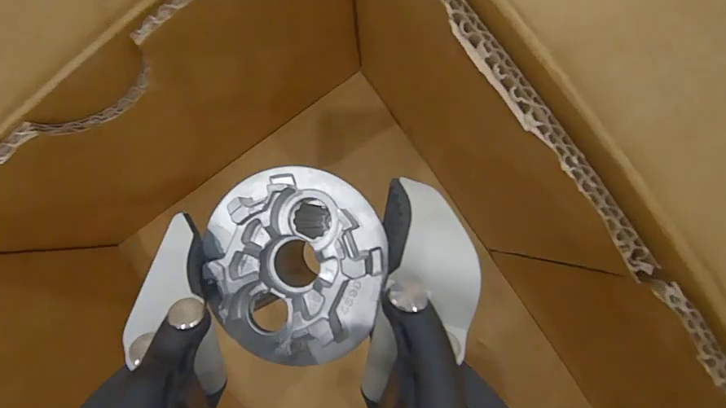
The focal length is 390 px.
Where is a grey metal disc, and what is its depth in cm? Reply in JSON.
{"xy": [333, 306], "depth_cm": 11.7}
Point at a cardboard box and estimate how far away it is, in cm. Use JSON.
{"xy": [531, 9], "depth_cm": 9.6}
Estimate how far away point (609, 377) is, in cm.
17.6
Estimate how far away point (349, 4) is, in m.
0.178
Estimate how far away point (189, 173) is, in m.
0.255
